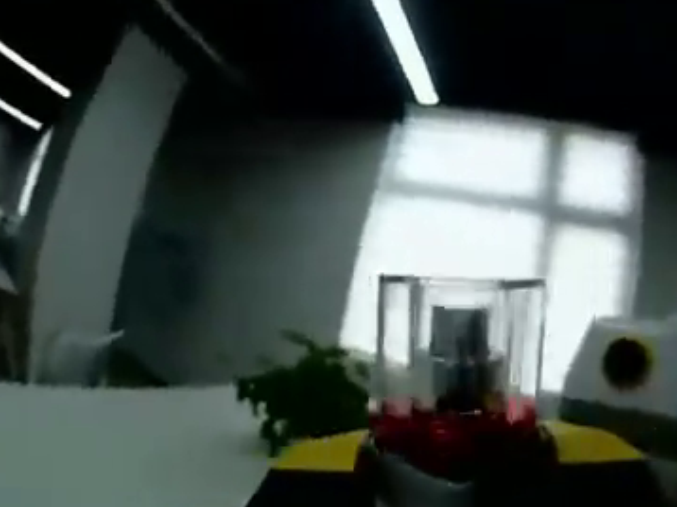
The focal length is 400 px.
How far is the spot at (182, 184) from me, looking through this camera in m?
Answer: 3.54 metres
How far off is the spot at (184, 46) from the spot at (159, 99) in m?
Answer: 0.47 metres
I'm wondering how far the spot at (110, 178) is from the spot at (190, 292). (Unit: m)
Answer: 1.13 metres
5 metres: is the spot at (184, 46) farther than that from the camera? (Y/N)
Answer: N
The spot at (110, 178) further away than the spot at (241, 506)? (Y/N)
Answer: Y
